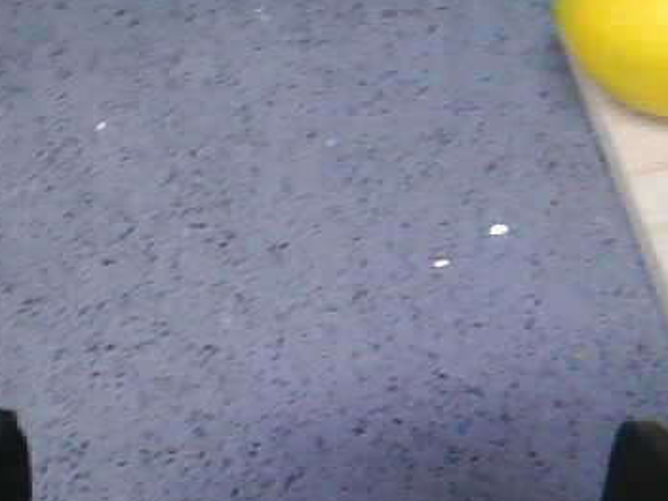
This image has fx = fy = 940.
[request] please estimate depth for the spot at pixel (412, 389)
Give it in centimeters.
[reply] about 31.4 centimetres
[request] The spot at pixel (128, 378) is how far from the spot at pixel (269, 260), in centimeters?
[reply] about 6.4 centimetres
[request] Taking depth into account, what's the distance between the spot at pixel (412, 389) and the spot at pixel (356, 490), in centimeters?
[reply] about 3.7 centimetres
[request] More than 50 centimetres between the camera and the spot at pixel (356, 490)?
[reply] no
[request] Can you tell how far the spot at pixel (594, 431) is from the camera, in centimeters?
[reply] about 30.1 centimetres
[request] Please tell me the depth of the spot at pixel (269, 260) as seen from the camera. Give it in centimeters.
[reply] about 34.1 centimetres
